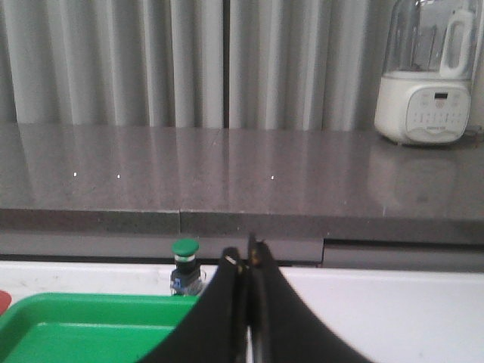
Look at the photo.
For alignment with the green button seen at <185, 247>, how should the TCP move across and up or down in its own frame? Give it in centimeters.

It's 7.8 cm left and 19.9 cm down in the gripper's frame.

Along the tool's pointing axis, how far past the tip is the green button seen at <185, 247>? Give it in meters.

0.336 m from the fingertips.

